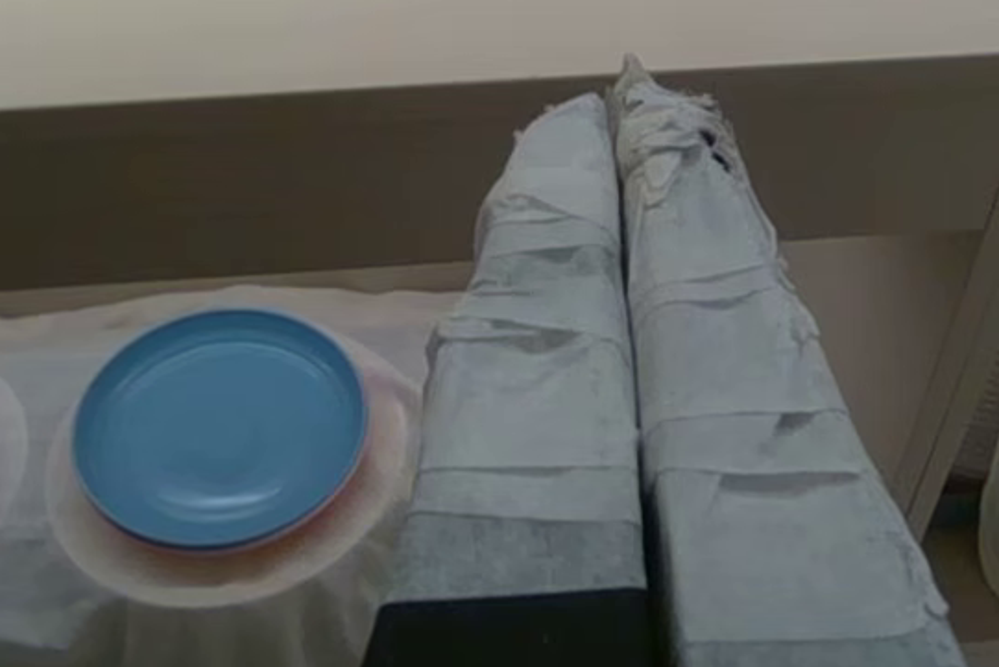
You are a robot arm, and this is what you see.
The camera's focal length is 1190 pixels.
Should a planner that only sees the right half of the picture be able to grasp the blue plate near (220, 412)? no
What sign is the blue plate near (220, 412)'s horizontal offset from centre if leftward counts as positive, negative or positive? positive
